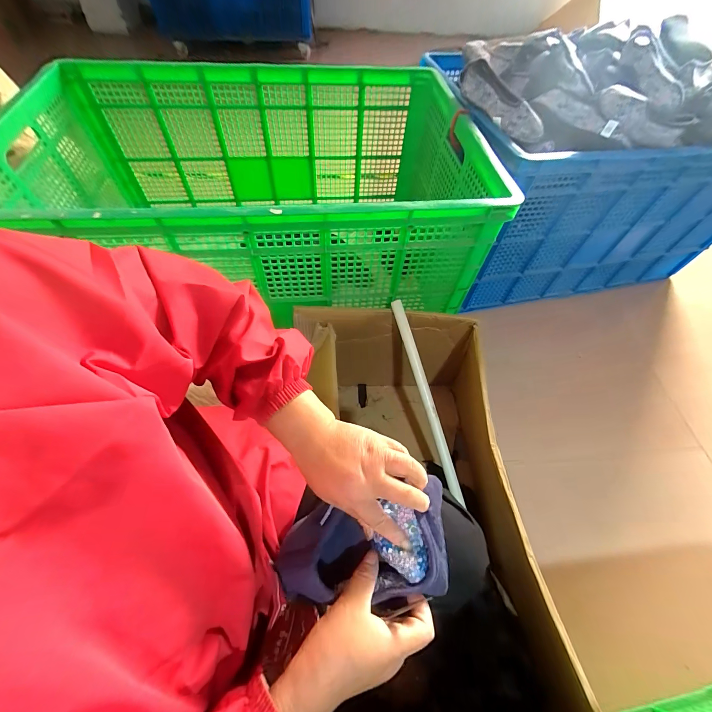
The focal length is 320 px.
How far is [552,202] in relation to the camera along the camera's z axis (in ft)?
2.730

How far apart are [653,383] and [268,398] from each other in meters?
1.333

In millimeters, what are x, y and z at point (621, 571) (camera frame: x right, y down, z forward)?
(629, 512, 769)

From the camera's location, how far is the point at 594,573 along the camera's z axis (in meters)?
0.752

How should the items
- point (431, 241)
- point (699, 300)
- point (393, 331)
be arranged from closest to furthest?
point (431, 241)
point (393, 331)
point (699, 300)

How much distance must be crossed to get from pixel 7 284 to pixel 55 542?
0.481 ft

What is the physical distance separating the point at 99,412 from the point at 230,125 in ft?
3.559

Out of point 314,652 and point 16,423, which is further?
point 314,652

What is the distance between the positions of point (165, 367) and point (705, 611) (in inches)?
47.84

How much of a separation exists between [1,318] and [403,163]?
120.1 cm

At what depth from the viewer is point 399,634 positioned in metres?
0.281

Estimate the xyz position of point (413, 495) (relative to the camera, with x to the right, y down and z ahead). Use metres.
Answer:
(0.054, 0.133, 0.309)

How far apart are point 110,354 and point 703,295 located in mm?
2002

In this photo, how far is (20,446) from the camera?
16.7 centimetres

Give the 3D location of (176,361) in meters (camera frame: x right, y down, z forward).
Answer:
(-0.150, 0.005, 0.272)

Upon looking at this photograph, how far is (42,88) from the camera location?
73.4cm

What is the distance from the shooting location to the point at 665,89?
73.5cm

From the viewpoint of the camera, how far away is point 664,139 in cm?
75.7

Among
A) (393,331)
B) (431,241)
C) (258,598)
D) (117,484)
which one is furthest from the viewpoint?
(393,331)

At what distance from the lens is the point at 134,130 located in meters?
0.979

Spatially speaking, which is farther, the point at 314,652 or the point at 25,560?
the point at 314,652

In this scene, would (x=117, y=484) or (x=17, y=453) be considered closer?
(x=17, y=453)

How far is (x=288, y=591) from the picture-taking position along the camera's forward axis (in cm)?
33.8
